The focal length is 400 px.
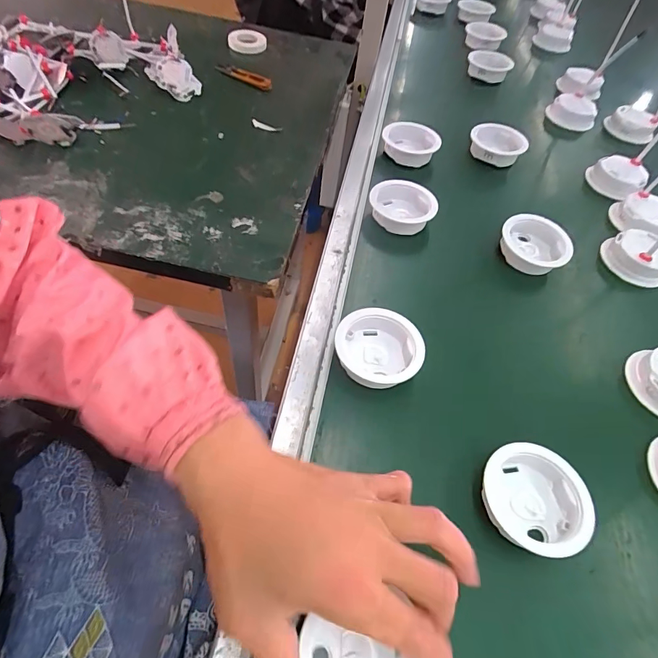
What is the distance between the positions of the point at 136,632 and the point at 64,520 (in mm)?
98

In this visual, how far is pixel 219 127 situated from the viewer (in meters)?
0.556

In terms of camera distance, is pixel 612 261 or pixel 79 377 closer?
pixel 79 377

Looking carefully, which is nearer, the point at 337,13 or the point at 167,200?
the point at 167,200

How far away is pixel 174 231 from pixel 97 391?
0.282 m

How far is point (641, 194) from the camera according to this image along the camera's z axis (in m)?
0.491

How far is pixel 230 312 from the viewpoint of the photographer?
0.571 m

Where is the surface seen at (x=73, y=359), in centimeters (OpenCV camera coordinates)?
(-14.9, 1.8, 23.2)

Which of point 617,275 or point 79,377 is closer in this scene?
point 79,377

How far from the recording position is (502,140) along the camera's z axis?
557 mm

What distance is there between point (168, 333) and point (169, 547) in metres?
0.227

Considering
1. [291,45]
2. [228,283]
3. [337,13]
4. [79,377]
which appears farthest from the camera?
[337,13]

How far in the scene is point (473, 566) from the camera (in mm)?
233

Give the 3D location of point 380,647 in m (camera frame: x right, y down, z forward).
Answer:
(0.030, 0.187, 0.233)

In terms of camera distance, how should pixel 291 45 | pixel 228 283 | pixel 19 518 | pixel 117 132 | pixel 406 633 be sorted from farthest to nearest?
pixel 291 45 > pixel 117 132 > pixel 228 283 > pixel 19 518 > pixel 406 633

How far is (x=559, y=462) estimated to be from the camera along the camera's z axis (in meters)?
0.291

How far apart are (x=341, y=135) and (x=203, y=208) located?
42.4 centimetres

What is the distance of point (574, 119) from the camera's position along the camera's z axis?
0.623 m

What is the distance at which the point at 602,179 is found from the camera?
20.66 inches

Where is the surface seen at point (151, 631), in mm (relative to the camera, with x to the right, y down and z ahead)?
(-136, 231, 301)

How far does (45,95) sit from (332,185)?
50.0cm

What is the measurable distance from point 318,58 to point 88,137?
42.5cm

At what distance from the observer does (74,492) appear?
30.5 cm
